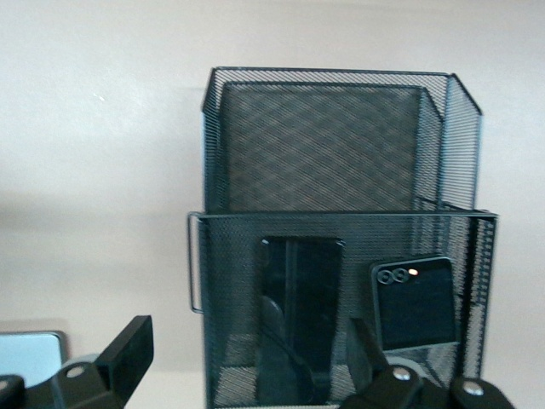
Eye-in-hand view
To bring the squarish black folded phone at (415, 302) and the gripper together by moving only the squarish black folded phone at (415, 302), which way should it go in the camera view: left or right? left
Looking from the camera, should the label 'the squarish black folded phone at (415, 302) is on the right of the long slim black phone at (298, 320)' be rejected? no
